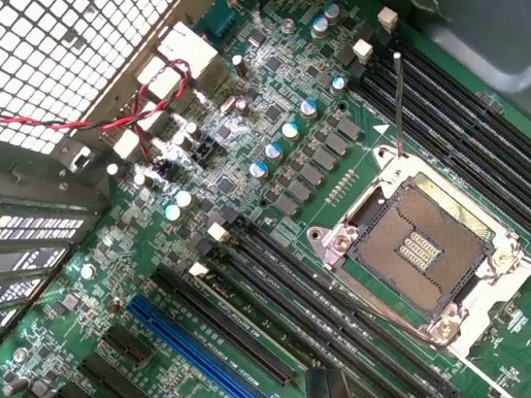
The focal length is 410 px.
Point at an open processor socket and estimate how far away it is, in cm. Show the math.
Pixel: (420, 246)
Edge pixels: (375, 309), (466, 196)
Size in pixels = √((466 - 375)² + (309 - 196)²) = 145 px
Real size ≈ 7.7 cm
Depth = focal length × real size / size in pixels = 410 × 7.7 / 145 = 21.8 cm
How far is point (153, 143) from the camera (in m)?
0.219
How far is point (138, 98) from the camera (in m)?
0.203
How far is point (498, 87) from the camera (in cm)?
21.2
